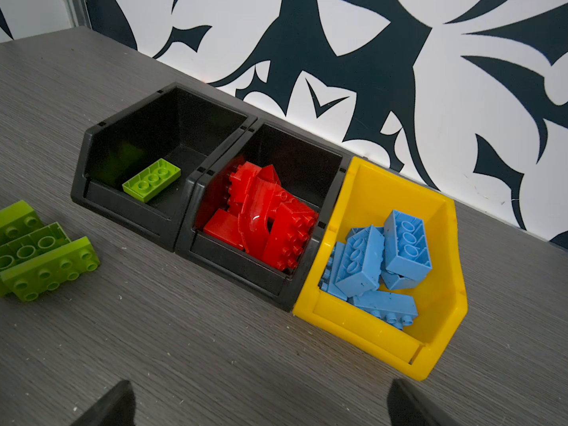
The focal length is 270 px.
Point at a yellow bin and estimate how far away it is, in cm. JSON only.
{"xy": [353, 332], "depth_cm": 22.0}
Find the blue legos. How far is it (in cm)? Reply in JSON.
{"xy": [379, 260], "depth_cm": 23.4}
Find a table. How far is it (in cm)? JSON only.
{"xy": [559, 330], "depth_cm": 31.5}
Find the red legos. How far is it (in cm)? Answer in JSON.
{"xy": [262, 223], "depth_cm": 25.7}
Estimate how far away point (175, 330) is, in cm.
23.6
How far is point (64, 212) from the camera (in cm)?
29.5
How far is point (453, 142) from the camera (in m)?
0.434
